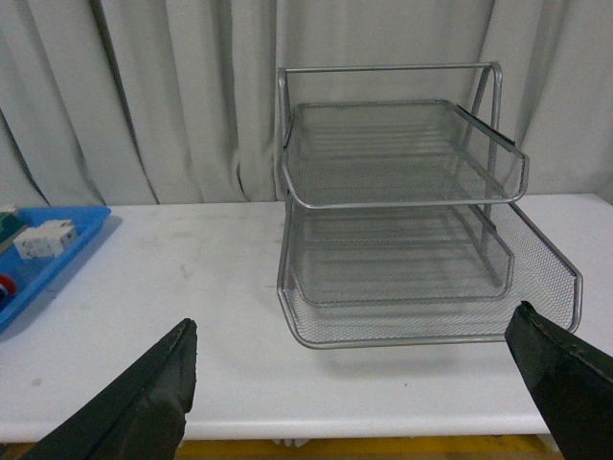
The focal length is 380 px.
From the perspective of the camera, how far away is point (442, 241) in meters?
0.605

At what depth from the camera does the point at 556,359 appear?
8.0 cm

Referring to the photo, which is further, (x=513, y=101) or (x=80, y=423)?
(x=513, y=101)

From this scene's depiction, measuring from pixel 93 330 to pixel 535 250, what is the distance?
503 mm

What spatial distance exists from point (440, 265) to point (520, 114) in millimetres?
314

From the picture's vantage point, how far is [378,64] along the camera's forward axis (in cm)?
59.9

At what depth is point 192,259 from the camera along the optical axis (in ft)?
1.935

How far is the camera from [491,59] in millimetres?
598

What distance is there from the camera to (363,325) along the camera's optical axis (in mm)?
326

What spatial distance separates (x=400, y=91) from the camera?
24.54 inches

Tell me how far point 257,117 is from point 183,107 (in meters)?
0.122

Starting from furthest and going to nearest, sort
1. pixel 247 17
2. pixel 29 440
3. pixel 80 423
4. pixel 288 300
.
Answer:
1. pixel 247 17
2. pixel 29 440
3. pixel 288 300
4. pixel 80 423

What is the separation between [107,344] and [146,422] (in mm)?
439

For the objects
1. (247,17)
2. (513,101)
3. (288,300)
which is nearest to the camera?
(288,300)

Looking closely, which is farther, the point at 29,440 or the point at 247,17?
the point at 247,17

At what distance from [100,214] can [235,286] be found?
1.076ft

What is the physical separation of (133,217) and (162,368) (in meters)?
0.702

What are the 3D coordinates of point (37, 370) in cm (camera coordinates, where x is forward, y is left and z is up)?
(41.9, 29.8, -15.0)

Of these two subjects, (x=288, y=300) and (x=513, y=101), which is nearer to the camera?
(x=288, y=300)

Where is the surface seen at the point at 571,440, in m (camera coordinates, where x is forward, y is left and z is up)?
(0.078, -0.054, -0.042)

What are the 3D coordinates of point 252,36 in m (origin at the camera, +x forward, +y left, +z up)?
(0.573, 0.083, 0.299)

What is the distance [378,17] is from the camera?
56.6cm

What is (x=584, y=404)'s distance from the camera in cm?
7.4
